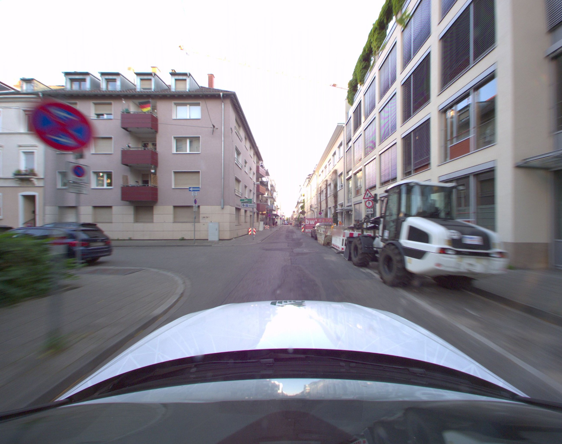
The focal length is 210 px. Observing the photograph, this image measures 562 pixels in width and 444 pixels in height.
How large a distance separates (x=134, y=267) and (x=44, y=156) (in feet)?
19.8

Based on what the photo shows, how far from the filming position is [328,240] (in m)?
13.0

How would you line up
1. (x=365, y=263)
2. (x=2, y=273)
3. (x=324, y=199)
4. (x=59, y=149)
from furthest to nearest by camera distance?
1. (x=324, y=199)
2. (x=365, y=263)
3. (x=2, y=273)
4. (x=59, y=149)

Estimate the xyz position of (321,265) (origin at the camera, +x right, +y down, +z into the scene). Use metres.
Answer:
(1.22, 1.50, 7.11)

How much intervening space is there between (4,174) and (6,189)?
1.16 m

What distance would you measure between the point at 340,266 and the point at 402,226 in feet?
8.66

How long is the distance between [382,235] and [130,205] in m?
18.8

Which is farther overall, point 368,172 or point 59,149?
point 368,172

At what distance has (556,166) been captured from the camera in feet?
20.2

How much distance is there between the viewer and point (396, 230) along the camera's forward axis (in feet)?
16.6

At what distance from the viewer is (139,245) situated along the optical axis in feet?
47.3

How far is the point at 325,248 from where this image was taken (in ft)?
37.7

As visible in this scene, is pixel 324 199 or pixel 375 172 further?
pixel 324 199

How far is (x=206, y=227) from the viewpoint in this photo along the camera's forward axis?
16.8m

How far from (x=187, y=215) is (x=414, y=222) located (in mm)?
16460

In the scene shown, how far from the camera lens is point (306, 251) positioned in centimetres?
1029

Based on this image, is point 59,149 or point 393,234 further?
point 393,234

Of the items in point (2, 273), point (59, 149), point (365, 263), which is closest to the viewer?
point (59, 149)

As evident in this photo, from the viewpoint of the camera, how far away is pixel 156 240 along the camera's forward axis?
16919 mm

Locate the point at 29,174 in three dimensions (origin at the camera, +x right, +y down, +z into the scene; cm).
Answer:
(-2092, -376, 1724)

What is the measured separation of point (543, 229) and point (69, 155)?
445 inches

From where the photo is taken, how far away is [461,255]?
401 centimetres

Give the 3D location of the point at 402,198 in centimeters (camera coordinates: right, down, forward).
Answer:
(284, -53, 509)
